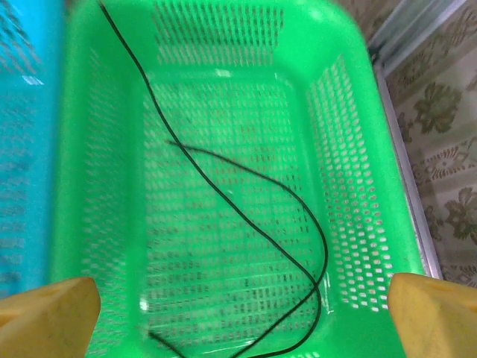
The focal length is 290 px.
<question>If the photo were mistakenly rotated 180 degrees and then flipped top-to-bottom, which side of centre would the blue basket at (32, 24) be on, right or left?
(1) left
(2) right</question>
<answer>2</answer>
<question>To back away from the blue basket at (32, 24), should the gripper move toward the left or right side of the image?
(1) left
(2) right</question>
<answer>2</answer>
